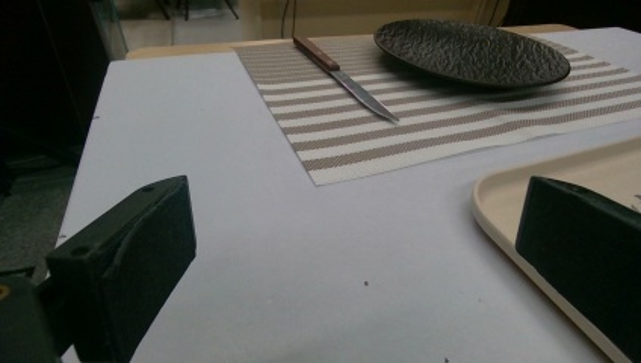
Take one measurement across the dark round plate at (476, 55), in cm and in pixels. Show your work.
Physical size ≈ 20.0 cm
Edge pixels: (376, 34), (567, 72)
Apparent size = sqrt((567 - 376)^2 + (72 - 34)^2) = 195 px
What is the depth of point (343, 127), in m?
0.260
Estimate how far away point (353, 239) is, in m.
0.175
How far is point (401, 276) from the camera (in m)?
0.159
